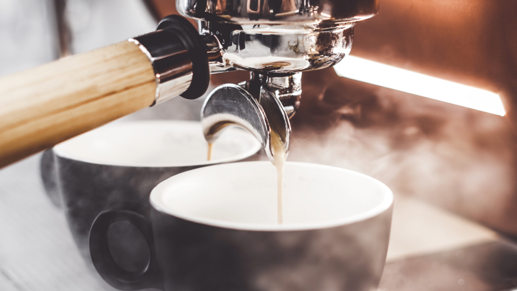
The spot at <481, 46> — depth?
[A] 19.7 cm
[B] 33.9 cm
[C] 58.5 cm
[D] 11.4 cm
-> B
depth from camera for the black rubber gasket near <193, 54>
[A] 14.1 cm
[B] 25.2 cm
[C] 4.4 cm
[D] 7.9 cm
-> B
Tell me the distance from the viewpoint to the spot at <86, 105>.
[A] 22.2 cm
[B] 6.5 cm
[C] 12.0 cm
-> A
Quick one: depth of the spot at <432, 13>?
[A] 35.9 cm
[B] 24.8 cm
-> A
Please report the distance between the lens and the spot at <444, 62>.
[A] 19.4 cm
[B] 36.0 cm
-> B
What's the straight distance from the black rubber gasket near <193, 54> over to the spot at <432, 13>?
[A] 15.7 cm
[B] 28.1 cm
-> A
